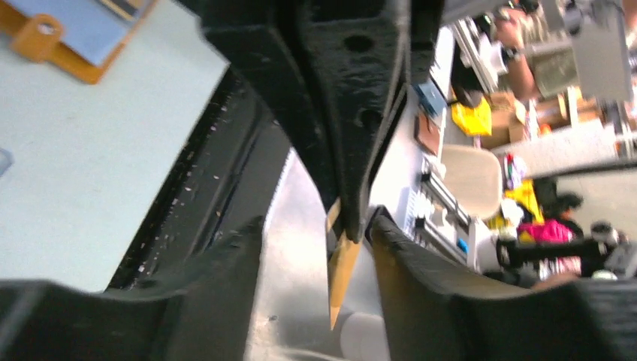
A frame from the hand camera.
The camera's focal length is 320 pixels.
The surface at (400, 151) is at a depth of 745 millimeters.
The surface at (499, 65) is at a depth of 1289 millimeters.
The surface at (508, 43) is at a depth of 1294 millimeters.
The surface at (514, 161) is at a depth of 3431 millimeters.
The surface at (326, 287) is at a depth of 514 millimeters.
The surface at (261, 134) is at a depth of 459 millimeters.
